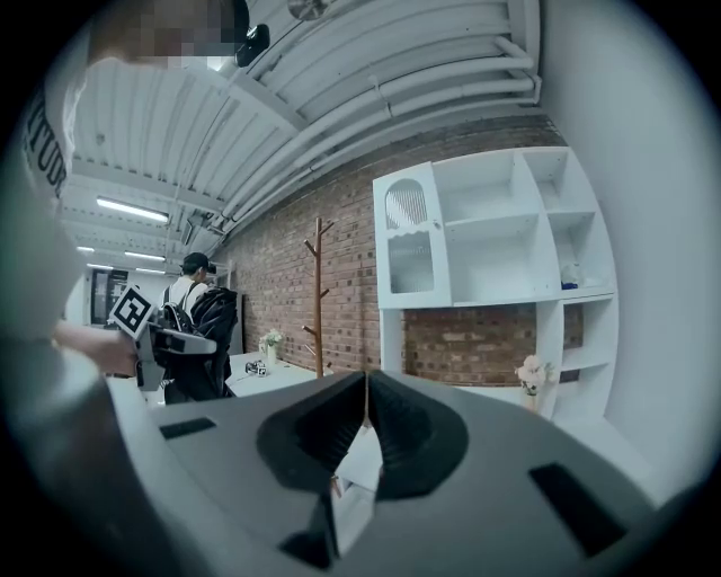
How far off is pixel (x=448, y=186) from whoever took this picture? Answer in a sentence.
The depth is 0.78 m.
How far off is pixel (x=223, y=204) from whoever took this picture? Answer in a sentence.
The depth is 2.08 m.
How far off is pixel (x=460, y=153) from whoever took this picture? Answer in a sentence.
The depth is 0.87 m.
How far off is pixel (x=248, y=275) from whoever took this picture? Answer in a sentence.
The depth is 2.04 m.
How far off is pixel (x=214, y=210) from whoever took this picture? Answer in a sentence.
The depth is 1.97 m.
